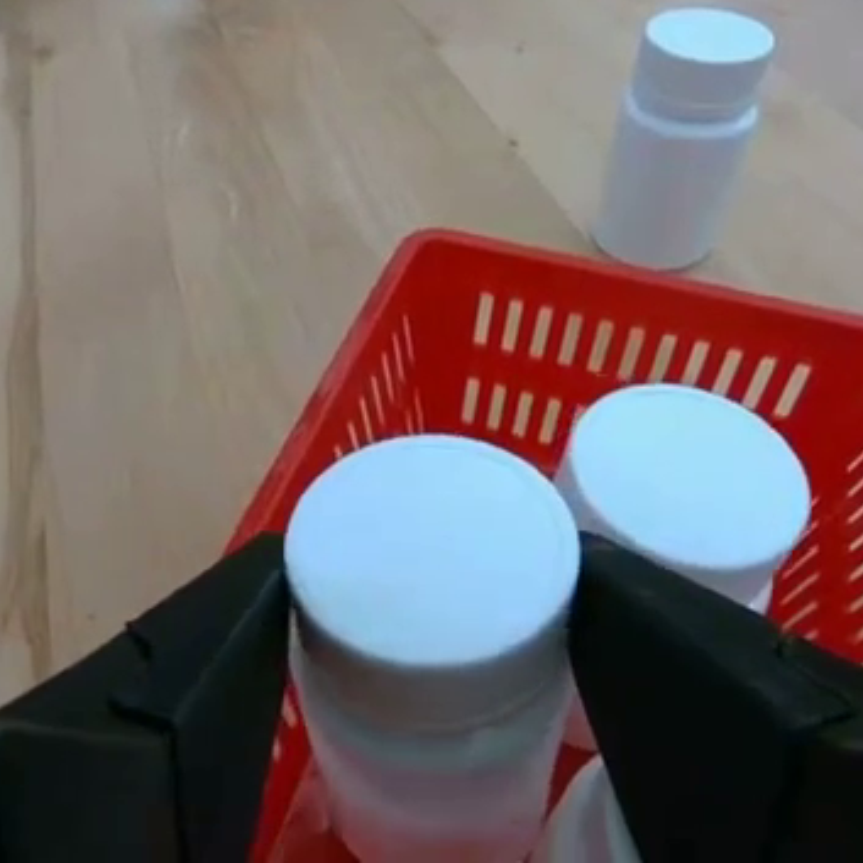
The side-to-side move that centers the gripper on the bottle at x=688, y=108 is eighty-six millimetres to the right.
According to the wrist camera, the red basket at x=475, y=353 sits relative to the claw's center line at three millimetres up.
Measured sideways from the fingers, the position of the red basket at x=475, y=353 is twenty-two millimetres to the right.
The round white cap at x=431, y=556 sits sixteen millimetres from the gripper's fingertips.
